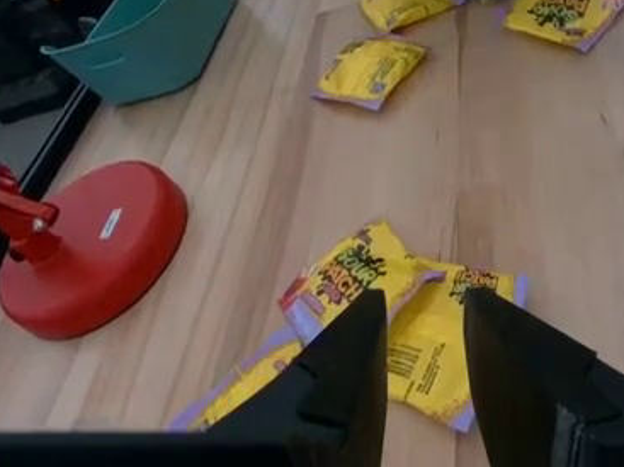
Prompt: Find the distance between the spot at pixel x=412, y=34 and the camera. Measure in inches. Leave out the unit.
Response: 17.3

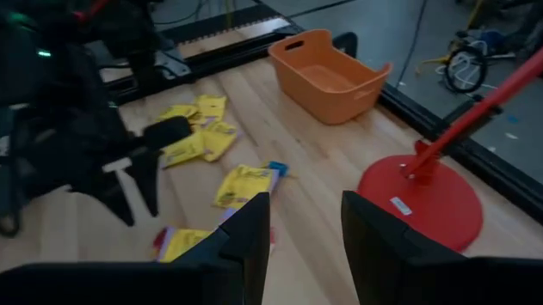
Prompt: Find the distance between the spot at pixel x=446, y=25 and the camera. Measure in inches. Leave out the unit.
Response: 97.3

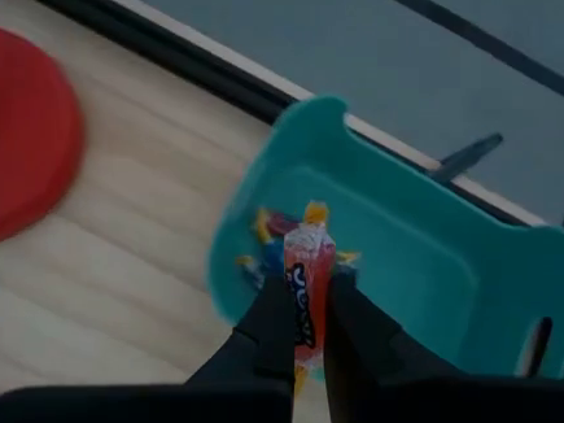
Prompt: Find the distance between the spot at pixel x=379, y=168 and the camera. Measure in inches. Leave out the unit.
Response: 11.3

